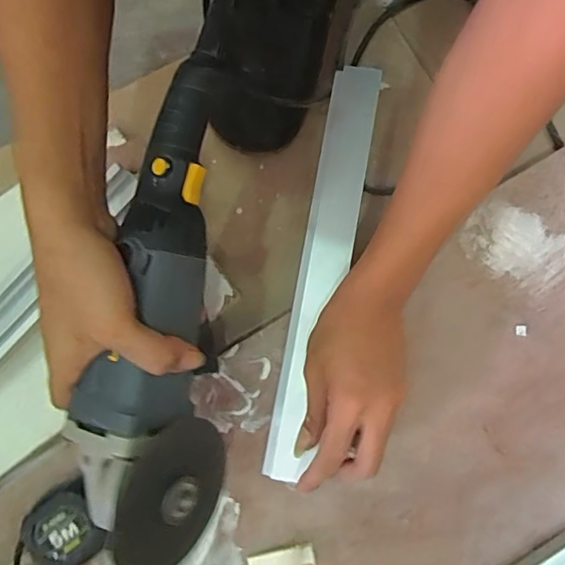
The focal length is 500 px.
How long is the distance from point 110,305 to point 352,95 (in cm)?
28.7

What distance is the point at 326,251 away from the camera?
1.460 feet

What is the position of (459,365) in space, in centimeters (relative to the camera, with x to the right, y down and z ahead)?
(15.5, 7.3, 42.9)

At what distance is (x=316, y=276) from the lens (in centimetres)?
44.4

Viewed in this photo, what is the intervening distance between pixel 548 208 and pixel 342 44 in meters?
0.280

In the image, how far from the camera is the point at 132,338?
320 mm

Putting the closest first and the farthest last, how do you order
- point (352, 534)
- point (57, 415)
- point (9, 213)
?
point (352, 534) → point (57, 415) → point (9, 213)

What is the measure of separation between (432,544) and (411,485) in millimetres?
48

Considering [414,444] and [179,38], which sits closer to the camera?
[414,444]

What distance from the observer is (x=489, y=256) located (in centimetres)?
44.4

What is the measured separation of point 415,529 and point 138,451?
0.239m

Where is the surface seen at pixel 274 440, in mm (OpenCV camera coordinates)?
(-5, 132, 431)

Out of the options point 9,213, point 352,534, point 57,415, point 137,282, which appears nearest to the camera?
point 137,282

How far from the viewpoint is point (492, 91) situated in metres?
0.290

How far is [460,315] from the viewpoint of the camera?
0.434 m

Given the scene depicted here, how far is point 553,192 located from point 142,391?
1.276 ft

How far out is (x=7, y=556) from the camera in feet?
1.521

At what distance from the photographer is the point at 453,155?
0.319 m

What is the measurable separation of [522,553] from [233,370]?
28.5 centimetres

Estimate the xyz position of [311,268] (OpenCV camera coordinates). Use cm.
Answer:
(2.7, -1.3, 44.6)

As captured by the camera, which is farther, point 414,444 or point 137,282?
point 414,444

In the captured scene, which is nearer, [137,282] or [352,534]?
[137,282]

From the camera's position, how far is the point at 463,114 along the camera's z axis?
12.02 inches
